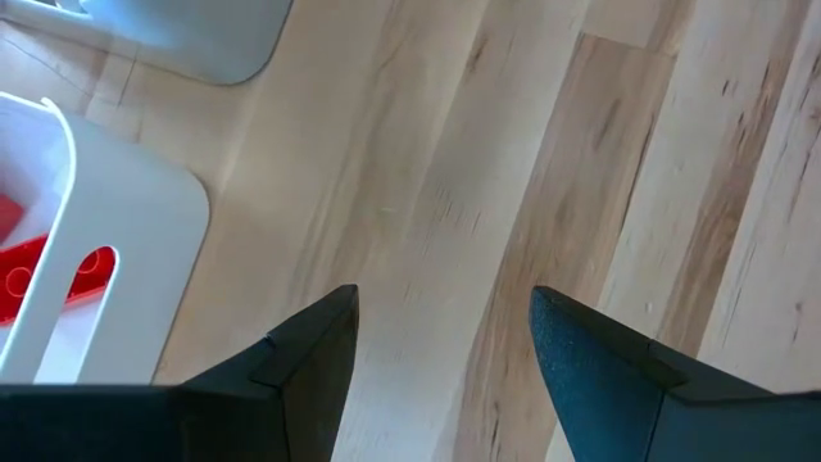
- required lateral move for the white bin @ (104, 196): left
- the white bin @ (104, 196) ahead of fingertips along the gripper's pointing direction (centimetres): 2.9
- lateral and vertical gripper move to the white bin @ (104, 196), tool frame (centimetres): 10.8 left, 2.2 up
